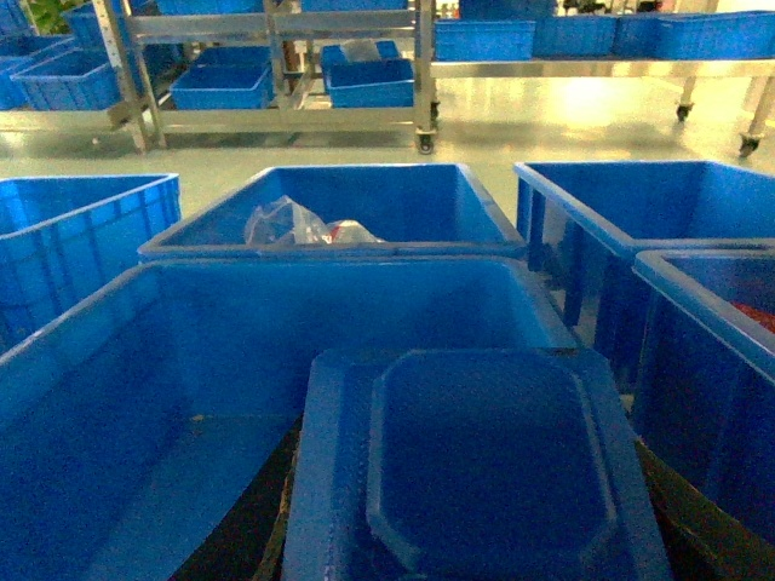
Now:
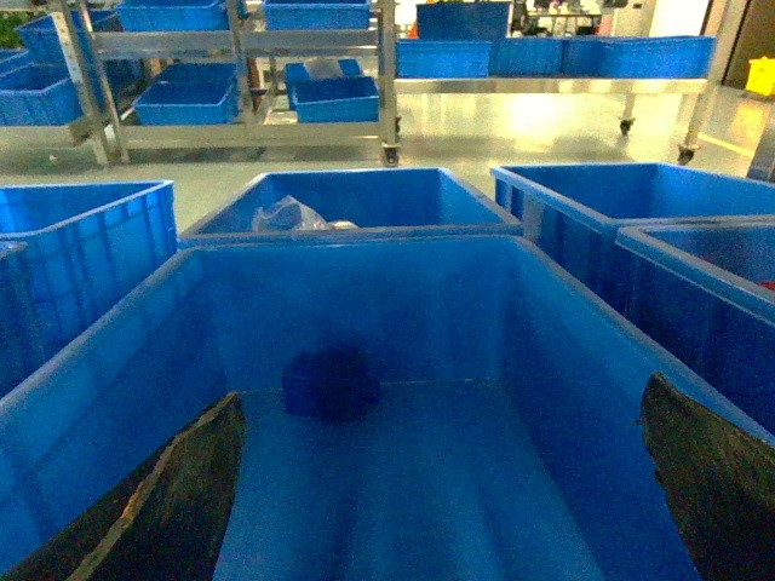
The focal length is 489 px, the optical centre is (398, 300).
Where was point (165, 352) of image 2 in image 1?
[94, 388]
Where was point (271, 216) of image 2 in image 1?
[270, 215]
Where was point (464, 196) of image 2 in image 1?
[474, 201]
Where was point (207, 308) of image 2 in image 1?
[165, 329]
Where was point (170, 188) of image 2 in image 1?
[175, 181]
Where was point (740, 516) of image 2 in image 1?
on the gripper
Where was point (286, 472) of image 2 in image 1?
hidden
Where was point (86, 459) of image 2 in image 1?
out of view
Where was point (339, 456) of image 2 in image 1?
hidden
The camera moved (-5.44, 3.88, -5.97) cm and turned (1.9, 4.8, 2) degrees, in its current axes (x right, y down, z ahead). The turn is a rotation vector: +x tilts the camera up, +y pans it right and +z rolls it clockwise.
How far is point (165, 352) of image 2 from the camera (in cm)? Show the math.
In image 1: (94, 388)
Lens distortion: small
With the camera's turn undone = (94, 388) rotated by (-1.9, -4.8, -2) degrees = (35, 423)
Shift in x = 35 - 165 = -130 px
Pixels from centre = 35 - 398 = -363 px
Depth = (focal length * move right - pixels from centre * move ahead) / shift = (489 * (-5.44) - (-363) * (-5.97)) / (-130) = (-2660.16 - 2167.11) / (-130) = -4827.27 / (-130) = 37.1 cm
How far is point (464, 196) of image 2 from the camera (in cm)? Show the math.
In image 1: (474, 201)
Lens distortion: small
With the camera's turn undone = (474, 201) rotated by (-1.9, -4.8, -2) degrees = (429, 217)
Shift in x = 429 - 464 = -35 px
Pixels from centre = 429 - 398 = 31 px
Depth = (focal length * move right - pixels from centre * move ahead) / shift = (489 * (-5.44) - 31 * (-5.97)) / (-35) = (-2660.16 - (-185.07)) / (-35) = -2475.09 / (-35) = 70.7 cm
